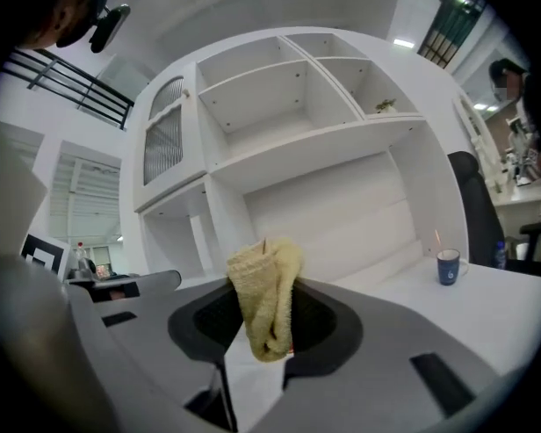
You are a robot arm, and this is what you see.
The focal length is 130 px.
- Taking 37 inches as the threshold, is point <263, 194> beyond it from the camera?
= No
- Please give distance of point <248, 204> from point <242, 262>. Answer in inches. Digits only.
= 18.2
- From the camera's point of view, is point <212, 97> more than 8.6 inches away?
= Yes
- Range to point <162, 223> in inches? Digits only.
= 15.0
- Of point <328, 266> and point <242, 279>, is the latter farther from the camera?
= No
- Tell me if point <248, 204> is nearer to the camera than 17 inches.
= No
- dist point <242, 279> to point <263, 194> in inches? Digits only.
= 18.4
